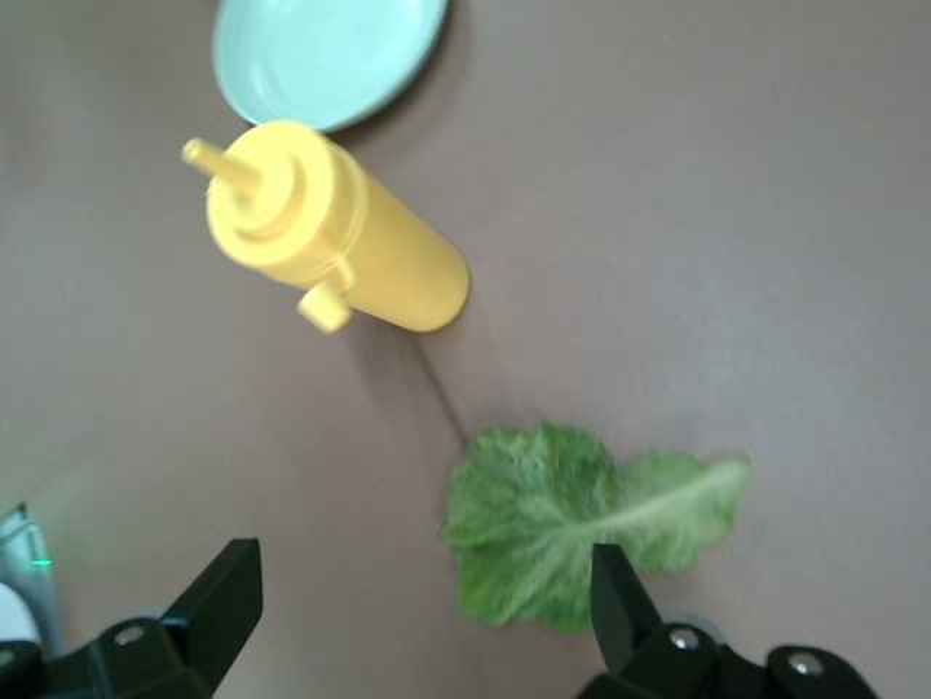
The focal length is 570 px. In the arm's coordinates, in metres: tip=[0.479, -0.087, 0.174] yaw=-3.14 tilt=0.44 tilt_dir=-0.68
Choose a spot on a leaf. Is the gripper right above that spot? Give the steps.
Leaf: pixel (582, 516)
Spot straight below the gripper: (545, 500)
Error right in the image ≈ 0.019 m
Error up in the image ≈ -0.008 m
Image right, in the arm's axes = (cos(yaw), sin(yaw)) = (cos(-3.14), sin(-3.14)) = (-1.000, -0.002)
Image up, in the arm's axes = (-sin(yaw), cos(yaw)) = (0.002, -1.000)
Move = error right × image right + error up × image up = 0.019 × (-1.000, -0.002) + (-0.008) × (0.002, -1.000) = (-0.019, 0.008) m
New position = tip + move = (0.479, -0.087) + (-0.019, 0.008) = (0.460, -0.079) m
Length of the move = √((-0.019)² + 0.008²) = 0.021 m
Lined up (within 0.02 m)? 0.021 ≥ 0.02, so no
